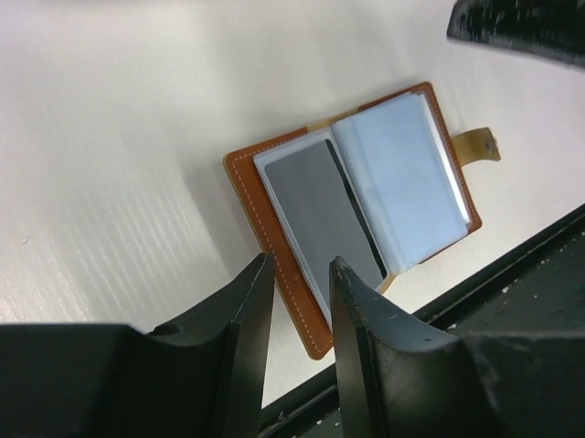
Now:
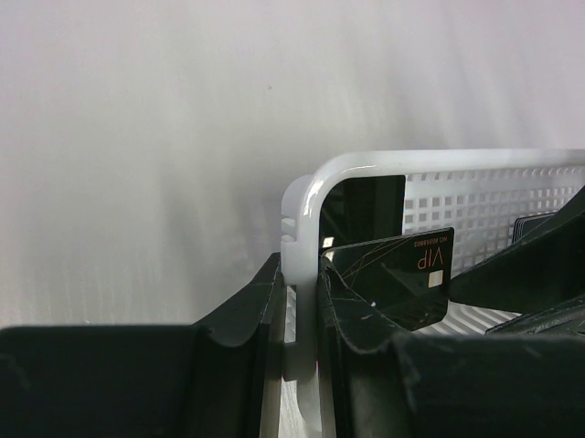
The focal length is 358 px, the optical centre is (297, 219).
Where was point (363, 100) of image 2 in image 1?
out of view
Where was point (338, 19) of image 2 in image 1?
out of view
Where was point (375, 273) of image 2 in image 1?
moved
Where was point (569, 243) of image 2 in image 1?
out of view
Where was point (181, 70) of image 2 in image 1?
out of view
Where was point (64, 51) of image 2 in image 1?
out of view
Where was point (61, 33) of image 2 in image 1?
out of view
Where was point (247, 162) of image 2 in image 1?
out of view
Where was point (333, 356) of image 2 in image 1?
on the gripper
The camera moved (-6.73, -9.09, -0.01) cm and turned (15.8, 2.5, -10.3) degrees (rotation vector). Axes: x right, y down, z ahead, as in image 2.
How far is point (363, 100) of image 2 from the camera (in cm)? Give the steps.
Same point in image 1: out of view, so can't triangulate
Depth by eye ≈ 23.0 cm
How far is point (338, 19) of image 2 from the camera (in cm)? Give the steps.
Same point in image 1: out of view, so can't triangulate
Depth by eye ≈ 23.4 cm
